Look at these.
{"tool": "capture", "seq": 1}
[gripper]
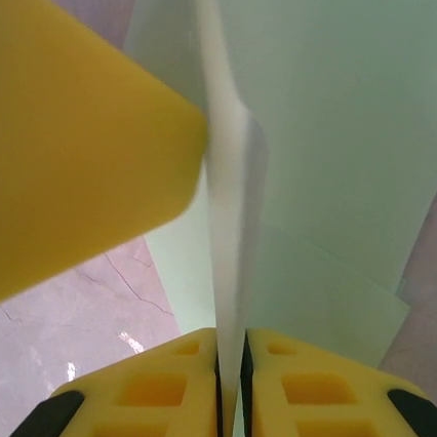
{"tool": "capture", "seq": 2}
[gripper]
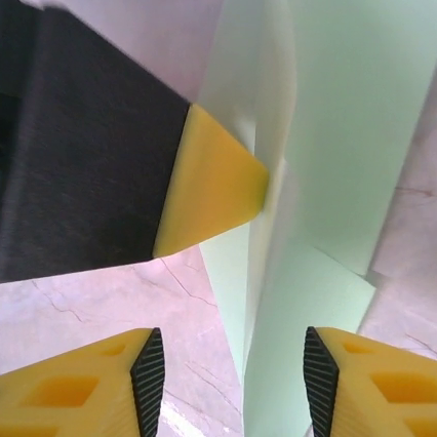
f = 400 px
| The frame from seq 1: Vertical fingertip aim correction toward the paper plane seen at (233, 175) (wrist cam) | up |
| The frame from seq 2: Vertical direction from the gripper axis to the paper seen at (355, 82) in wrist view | up |
